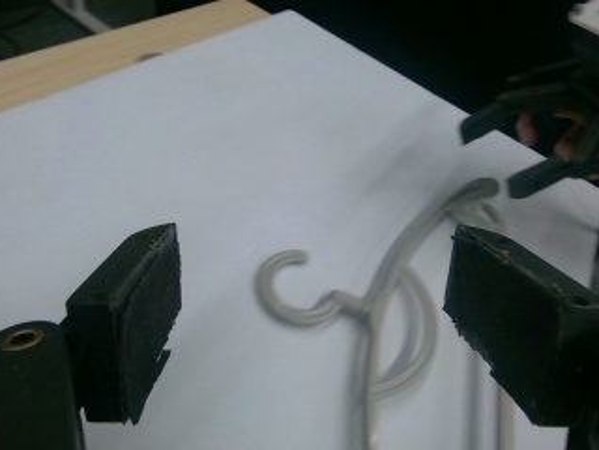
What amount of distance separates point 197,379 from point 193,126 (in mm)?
246

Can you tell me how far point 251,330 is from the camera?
27.7 cm

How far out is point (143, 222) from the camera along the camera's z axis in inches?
12.15

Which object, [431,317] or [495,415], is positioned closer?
[495,415]

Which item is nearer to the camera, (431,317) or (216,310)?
(216,310)

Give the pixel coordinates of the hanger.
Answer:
[420,240]

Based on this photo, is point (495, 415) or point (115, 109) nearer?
point (495, 415)

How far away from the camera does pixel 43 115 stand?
35.0 centimetres

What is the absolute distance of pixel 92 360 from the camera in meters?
0.067

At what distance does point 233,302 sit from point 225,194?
0.105 metres

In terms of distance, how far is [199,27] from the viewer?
55.5 cm

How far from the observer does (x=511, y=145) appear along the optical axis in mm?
534

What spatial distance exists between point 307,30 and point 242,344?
48.5 cm

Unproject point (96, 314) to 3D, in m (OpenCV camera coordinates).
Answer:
(-0.033, 0.014, 0.064)

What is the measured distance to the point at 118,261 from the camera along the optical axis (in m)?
0.077

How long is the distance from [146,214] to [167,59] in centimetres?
23.3

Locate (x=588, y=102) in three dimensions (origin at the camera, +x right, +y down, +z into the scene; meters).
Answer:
(0.224, -0.095, 0.325)

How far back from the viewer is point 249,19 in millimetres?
607
